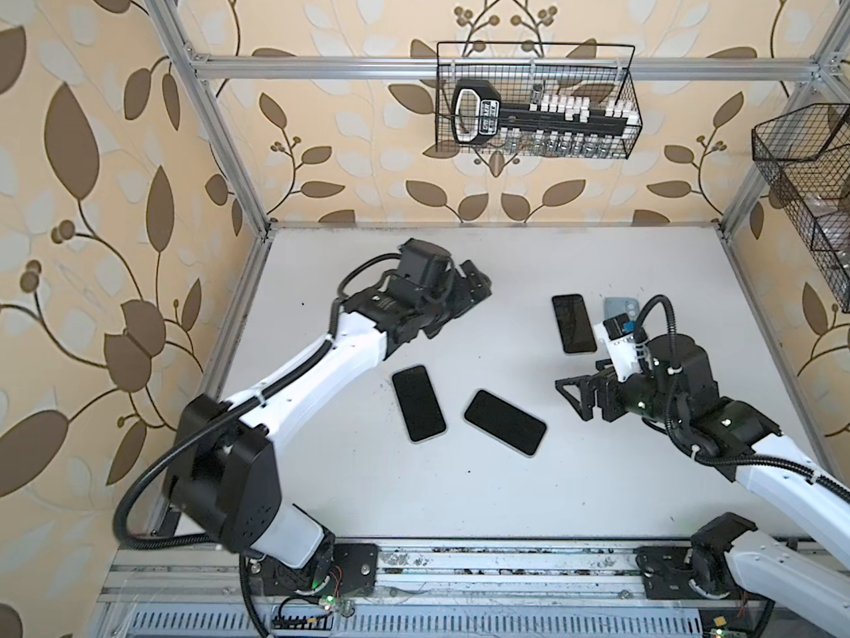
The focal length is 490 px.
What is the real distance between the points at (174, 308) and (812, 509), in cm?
100.8
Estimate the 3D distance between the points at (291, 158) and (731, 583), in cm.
110.7
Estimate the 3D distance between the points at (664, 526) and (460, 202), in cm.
79.8
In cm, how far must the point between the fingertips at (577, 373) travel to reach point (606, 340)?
11.0
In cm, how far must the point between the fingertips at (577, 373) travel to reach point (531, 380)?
14.4
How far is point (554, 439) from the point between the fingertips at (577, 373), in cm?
16.4
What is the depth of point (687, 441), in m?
0.588
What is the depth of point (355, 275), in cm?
79.3
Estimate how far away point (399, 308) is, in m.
0.594
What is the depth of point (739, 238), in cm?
123.4
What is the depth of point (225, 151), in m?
1.074
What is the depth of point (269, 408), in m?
0.461
